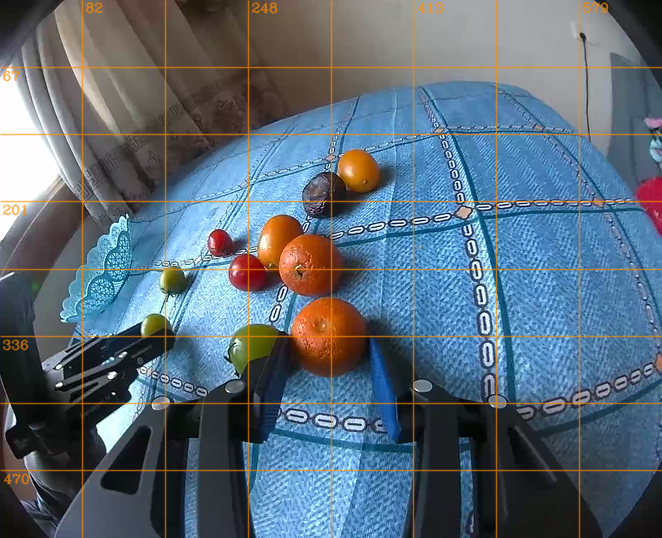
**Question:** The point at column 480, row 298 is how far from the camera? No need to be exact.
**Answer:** 12 centimetres

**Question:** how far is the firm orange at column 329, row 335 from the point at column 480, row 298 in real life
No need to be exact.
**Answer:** 8 centimetres

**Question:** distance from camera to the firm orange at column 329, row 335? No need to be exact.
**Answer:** 11 centimetres

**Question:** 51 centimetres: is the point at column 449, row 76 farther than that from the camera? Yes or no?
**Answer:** yes

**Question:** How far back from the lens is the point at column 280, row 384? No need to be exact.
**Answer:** 9 centimetres

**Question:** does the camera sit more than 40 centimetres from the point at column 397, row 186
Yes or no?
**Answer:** no

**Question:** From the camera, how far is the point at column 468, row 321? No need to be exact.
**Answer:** 11 centimetres

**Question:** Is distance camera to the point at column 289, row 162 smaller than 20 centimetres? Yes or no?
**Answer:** no

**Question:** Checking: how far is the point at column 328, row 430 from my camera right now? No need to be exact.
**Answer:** 11 centimetres

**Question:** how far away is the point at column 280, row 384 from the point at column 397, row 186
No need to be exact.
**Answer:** 17 centimetres

